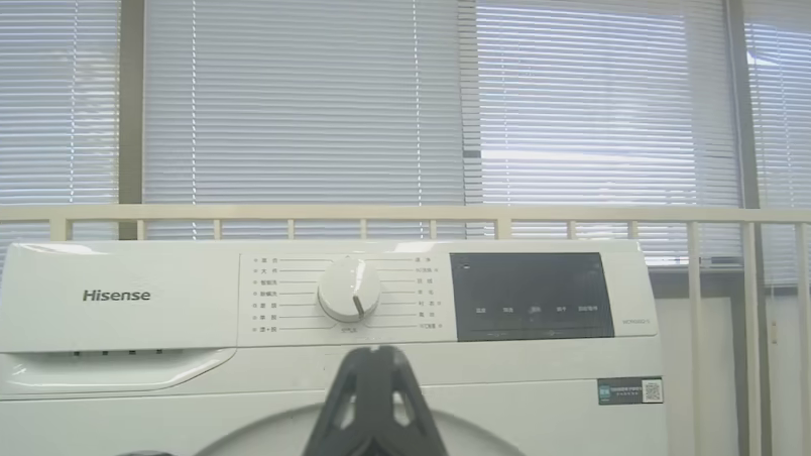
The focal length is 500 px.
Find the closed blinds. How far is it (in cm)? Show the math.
Position in the image: (309, 69)
Edges: (145, 61), (457, 61)
Size in the image = 457 - 145 = 312 px
Real size: about 85.2 cm
Depth = focal length * real size / size in the image = 500 * 85.2 / 312 = 136.5 cm
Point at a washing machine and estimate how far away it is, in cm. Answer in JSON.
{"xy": [146, 391], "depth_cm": 38.9}
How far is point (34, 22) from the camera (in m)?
1.26
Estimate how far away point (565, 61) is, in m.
1.43
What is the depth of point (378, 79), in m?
1.39
